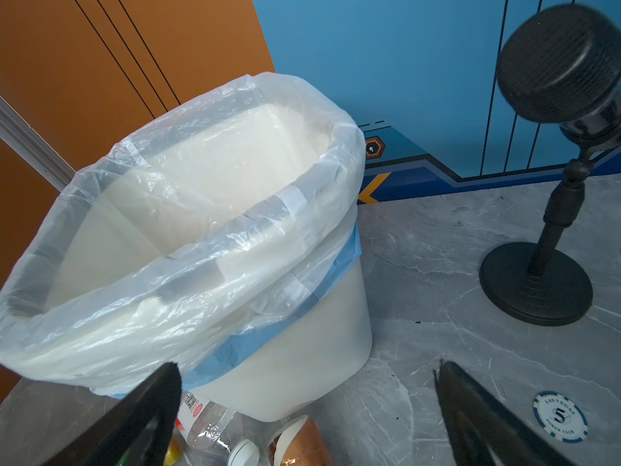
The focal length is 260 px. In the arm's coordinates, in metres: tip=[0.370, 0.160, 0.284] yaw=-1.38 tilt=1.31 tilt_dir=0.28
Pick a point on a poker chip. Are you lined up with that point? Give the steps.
Poker chip: pixel (559, 416)
Where the gripper would land if lowered straight down: below the image
Offset right in the image ≈ 0.178 m
Offset up in the image ≈ 0.034 m
Image right, in the arm's axes = (cos(yaw), sin(yaw)) = (cos(-1.38), sin(-1.38)) = (0.190, -0.982)
Image up, in the arm's axes = (-sin(yaw), cos(yaw)) = (0.982, 0.190)
Move = offset right × image right + offset up × image up = 0.178 × (0.190, -0.982) + 0.034 × (0.982, 0.190) = (0.067, -0.168) m
Goal = tip + move = (0.370, 0.160) + (0.067, -0.168) = (0.437, -0.008) m
Distance to move = √(0.067² + (-0.168)²) = 0.181 m
Lined up (within 0.02 m)? 0.181 ≥ 0.02, so no
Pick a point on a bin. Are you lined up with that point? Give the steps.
Bin: pixel (327, 322)
Where the gripper would land if lowered straight down: below the image
Offset right in the image ≈ -0.016 m
Offset up in the image ≈ 0.080 m
Image right, in the arm's axes = (cos(yaw), sin(yaw)) = (cos(-1.38), sin(-1.38)) = (0.190, -0.982)
Image up, in the arm's axes = (-sin(yaw), cos(yaw)) = (0.982, 0.190)
Move = offset right × image right + offset up × image up = -0.016 × (0.190, -0.982) + 0.080 × (0.982, 0.190) = (0.076, 0.031) m
Goal = tip + move = (0.370, 0.160) + (0.076, 0.031) = (0.446, 0.191) m
Distance to move = √(0.076² + 0.031²) = 0.082 m
Lined up (within 0.02 m)? 0.082 ≥ 0.02, so no
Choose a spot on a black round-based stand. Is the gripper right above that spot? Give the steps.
Black round-based stand: pixel (537, 282)
Where the gripper would land if lowered straight down: below the image
Offset right in the image ≈ 0.228 m
Offset up in the image ≈ 0.161 m
Image right, in the arm's axes = (cos(yaw), sin(yaw)) = (cos(-1.38), sin(-1.38)) = (0.190, -0.982)
Image up, in the arm's axes = (-sin(yaw), cos(yaw)) = (0.982, 0.190)
Move = offset right × image right + offset up × image up = 0.228 × (0.190, -0.982) + 0.161 × (0.982, 0.190) = (0.201, -0.193) m
Goal = tip + move = (0.370, 0.160) + (0.201, -0.193) = (0.571, -0.033) m
Distance to move = √(0.201² + (-0.193)²) = 0.279 m
Lined up (within 0.02 m)? 0.279 ≥ 0.02, so no
